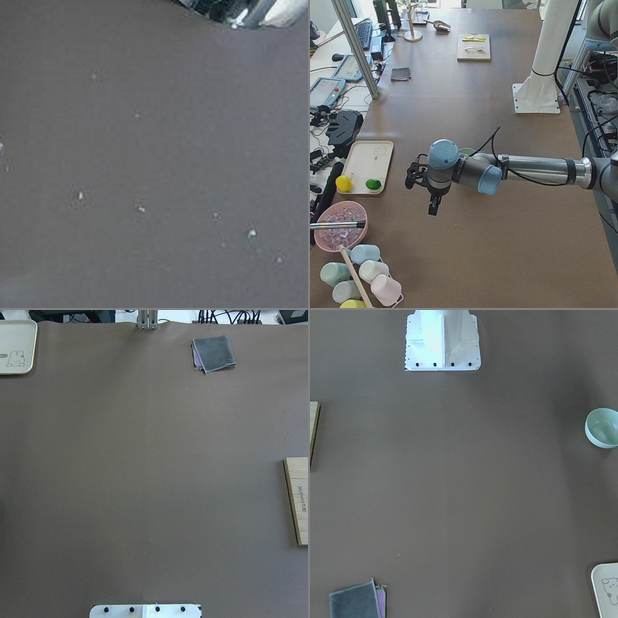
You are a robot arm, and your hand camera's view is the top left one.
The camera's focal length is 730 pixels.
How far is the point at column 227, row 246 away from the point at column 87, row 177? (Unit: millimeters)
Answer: About 72mm
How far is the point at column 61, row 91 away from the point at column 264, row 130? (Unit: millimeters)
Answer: About 95mm
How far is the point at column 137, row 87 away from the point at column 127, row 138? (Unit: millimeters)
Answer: About 24mm
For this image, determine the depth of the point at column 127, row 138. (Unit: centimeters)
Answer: About 34.1cm
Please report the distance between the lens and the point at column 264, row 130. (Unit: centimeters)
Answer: About 34.8cm
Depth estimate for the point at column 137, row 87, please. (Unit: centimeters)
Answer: About 33.9cm
